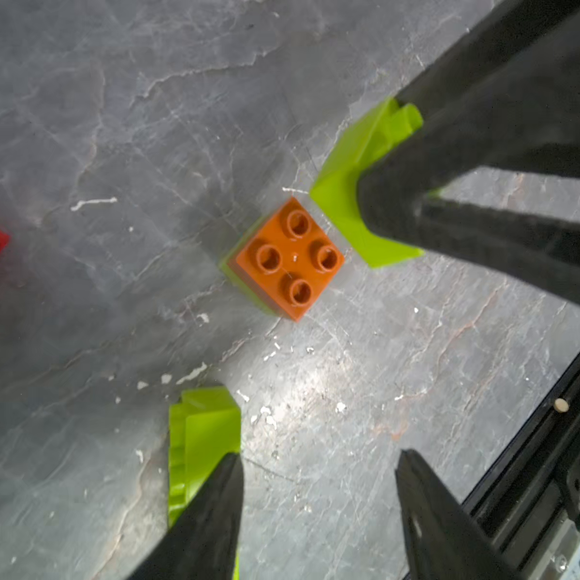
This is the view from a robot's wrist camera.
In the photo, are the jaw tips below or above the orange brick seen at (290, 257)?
below
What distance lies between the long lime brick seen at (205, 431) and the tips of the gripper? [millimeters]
44
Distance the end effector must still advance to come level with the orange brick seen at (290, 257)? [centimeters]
4.7
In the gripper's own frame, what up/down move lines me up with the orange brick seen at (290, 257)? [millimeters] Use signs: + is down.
-46
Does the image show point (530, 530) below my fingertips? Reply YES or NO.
YES
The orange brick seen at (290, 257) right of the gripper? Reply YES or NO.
NO
